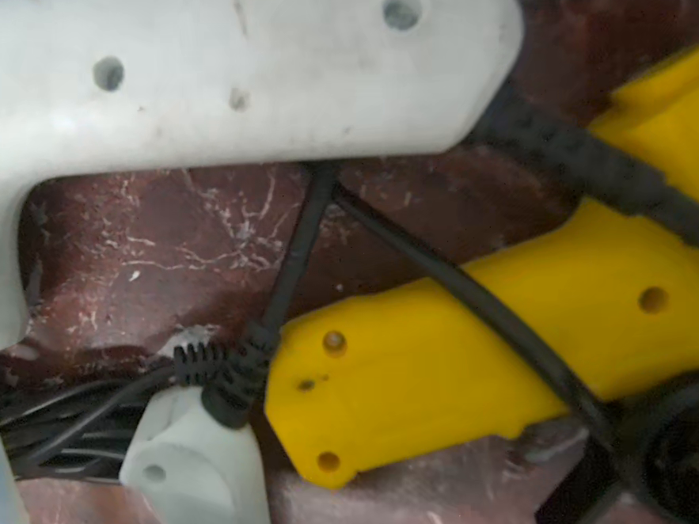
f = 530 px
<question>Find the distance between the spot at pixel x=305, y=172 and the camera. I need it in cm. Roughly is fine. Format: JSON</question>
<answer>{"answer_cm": 13}</answer>
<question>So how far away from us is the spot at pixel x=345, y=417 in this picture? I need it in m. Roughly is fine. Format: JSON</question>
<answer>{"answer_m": 0.11}</answer>
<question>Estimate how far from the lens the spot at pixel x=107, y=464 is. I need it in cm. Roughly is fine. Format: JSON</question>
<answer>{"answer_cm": 12}</answer>
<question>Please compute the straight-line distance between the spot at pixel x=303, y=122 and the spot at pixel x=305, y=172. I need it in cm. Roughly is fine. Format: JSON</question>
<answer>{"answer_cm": 4}</answer>
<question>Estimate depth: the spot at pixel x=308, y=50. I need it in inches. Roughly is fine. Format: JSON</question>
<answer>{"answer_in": 4}</answer>
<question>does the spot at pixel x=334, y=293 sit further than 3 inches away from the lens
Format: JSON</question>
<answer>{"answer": true}</answer>
